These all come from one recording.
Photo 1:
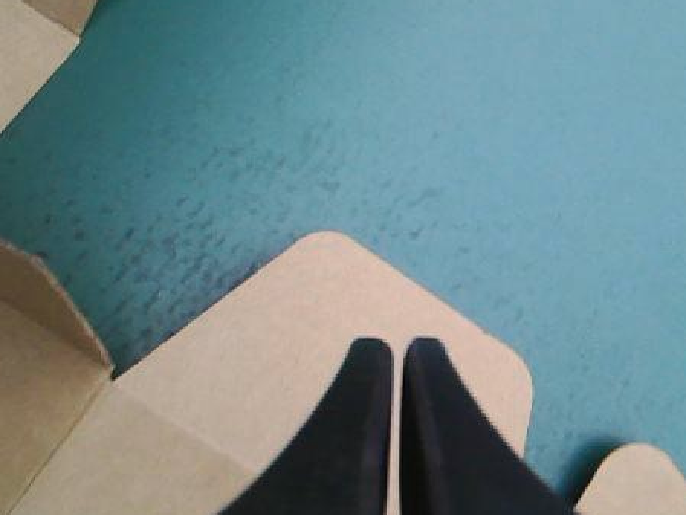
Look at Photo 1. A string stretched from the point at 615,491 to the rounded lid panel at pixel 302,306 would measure 16.0 centimetres.
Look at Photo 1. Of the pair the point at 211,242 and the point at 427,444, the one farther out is the point at 211,242.
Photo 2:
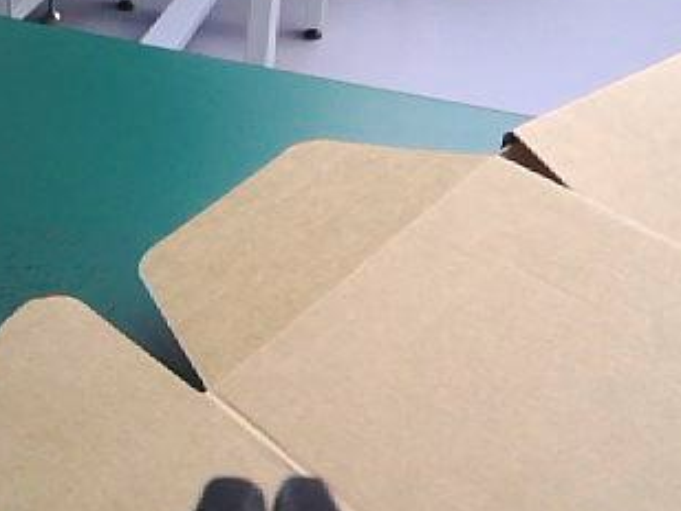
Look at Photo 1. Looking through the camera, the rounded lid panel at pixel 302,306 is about 32.4 centimetres away.
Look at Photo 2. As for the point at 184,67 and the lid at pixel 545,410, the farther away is the point at 184,67.
